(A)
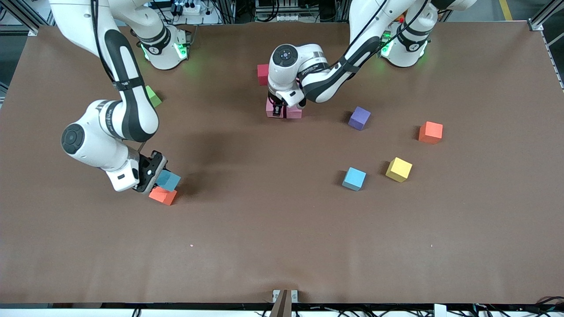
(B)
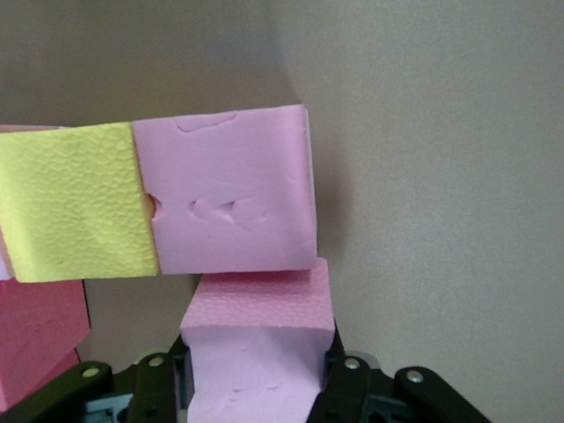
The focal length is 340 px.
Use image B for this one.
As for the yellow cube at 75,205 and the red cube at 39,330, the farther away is the red cube.
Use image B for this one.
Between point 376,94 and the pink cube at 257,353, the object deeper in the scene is point 376,94.
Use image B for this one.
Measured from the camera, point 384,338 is 8 in away.
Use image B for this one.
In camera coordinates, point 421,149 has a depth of 7 in.
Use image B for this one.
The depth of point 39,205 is 5 in.
